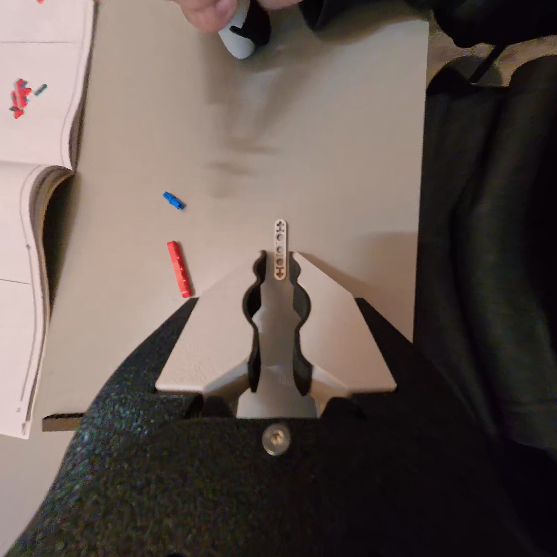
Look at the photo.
The estimated depth of pixel (2, 363) from the camera is 16.5cm.
The distance between the lens and pixel (25, 6) is 18.0cm.
As far as I can tell, pixel (124, 372) is 6.7cm from the camera.
In camera coordinates, pixel (80, 199) has a depth of 16.9cm.
A straight line from pixel (80, 199) to pixel (25, 6) would be 16.1cm long.
